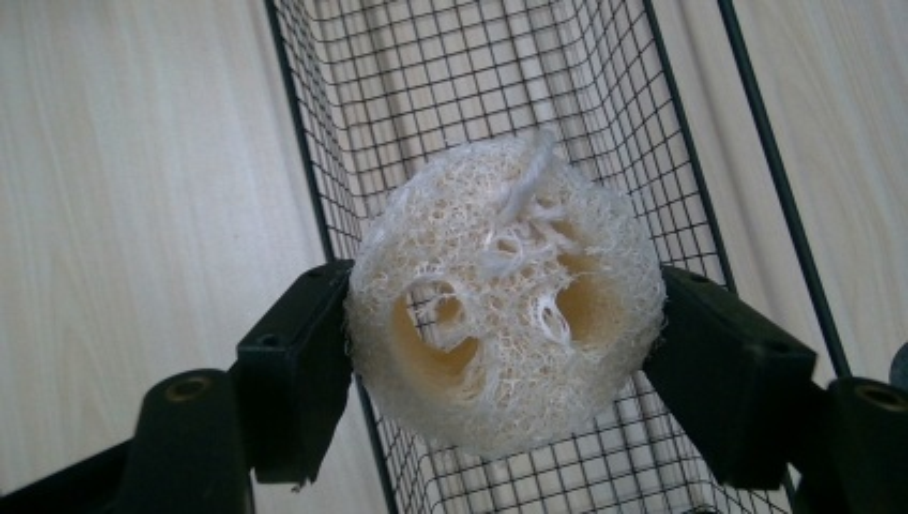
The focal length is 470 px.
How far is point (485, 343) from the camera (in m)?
0.07
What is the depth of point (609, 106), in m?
0.26
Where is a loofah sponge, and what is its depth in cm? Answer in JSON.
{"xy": [506, 298], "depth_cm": 7.3}
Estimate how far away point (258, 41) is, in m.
0.27
